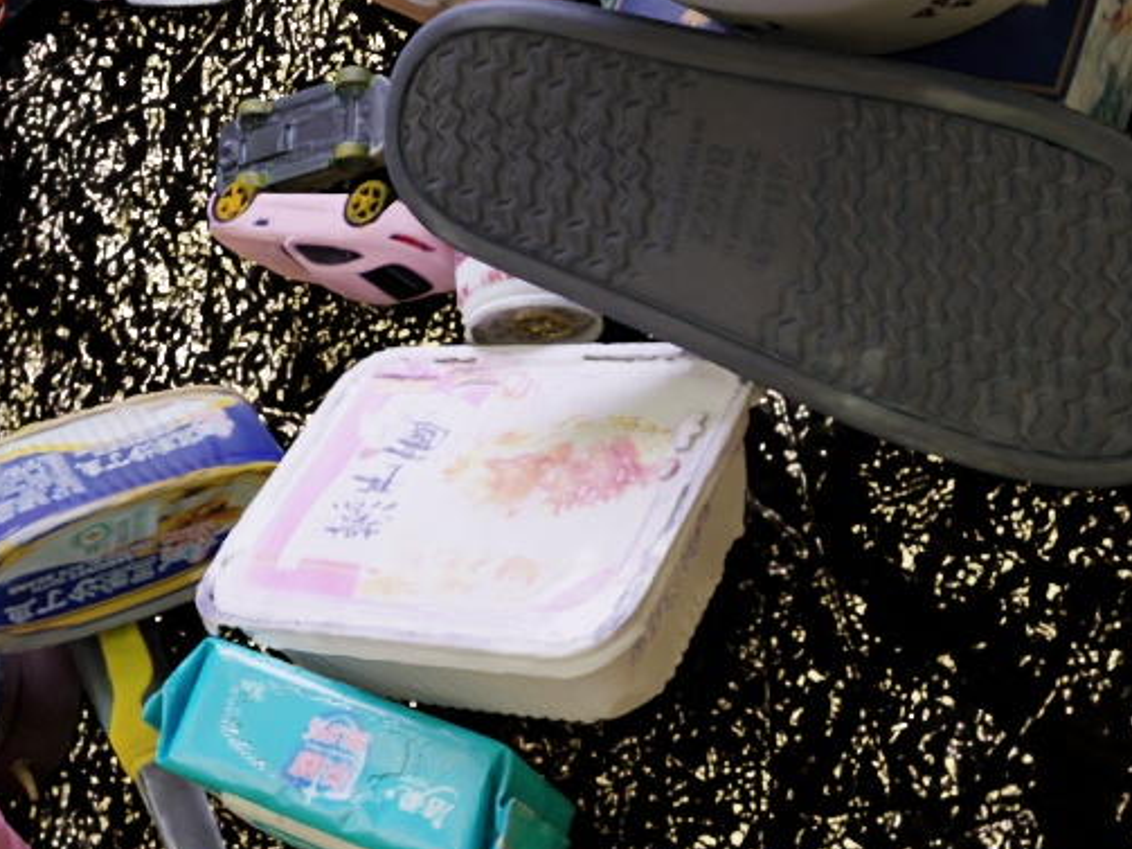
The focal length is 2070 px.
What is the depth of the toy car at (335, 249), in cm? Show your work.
Endpoints: (208, 230), (459, 261)
Physical span ≈ 9.9 cm
Span in the image = √((459 - 208)² + (261 - 230)²) = 253 px
Depth = focal length · physical span / span in the image = 2070 · 9.9 / 253 = 81.0 cm
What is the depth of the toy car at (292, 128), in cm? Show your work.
Endpoints: (218, 133), (384, 133)
Physical span ≈ 6.8 cm
Span in the image = 384 - 218 = 166 px
Depth = focal length · physical span / span in the image = 2070 · 6.8 / 166 = 84.8 cm
